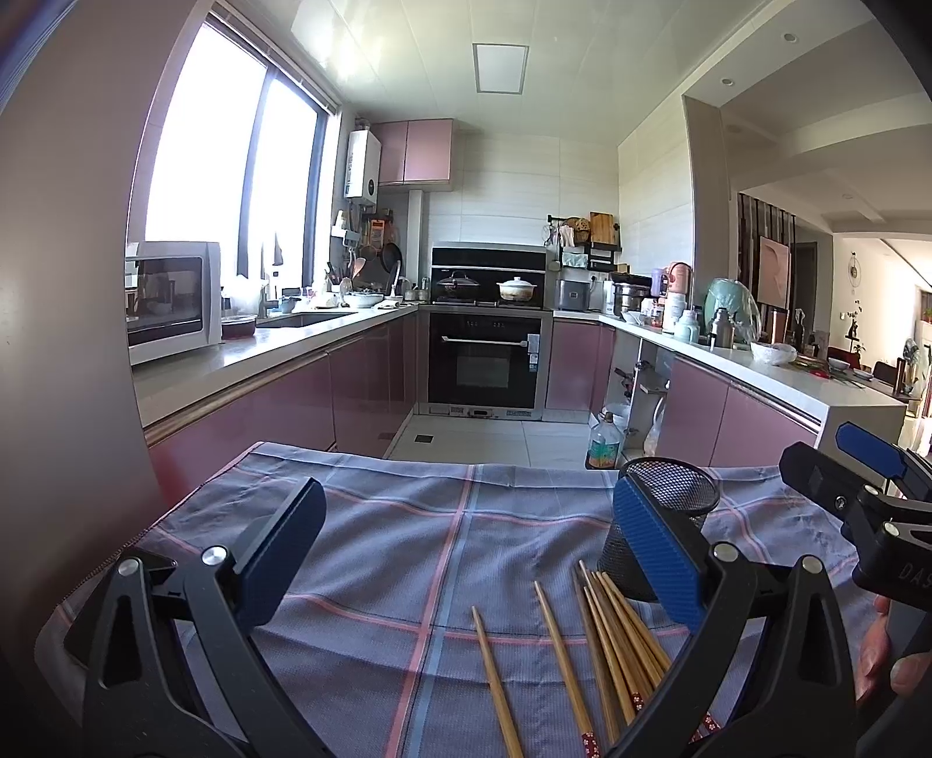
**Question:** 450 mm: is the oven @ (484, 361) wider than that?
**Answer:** yep

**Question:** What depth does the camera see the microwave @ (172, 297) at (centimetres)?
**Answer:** 54.2 cm.

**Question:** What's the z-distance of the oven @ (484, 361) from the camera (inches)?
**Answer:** 96.0 in, roughly.

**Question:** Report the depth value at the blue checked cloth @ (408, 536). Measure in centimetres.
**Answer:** Its depth is about 30.4 cm.

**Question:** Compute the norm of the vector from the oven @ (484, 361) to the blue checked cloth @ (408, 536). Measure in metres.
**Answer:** It's about 2.154 m.

